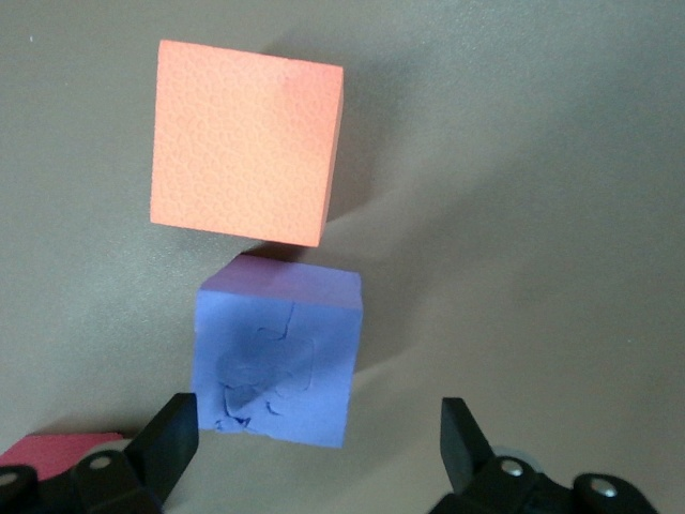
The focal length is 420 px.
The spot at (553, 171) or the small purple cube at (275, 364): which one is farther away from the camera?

The spot at (553, 171)

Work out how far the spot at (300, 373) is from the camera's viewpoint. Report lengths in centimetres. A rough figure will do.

16 centimetres

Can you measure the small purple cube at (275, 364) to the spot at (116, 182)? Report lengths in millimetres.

125 millimetres

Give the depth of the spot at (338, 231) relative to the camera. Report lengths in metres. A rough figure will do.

0.21 metres

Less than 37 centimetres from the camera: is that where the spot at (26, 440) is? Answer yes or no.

Yes

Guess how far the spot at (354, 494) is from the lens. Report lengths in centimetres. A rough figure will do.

24 centimetres

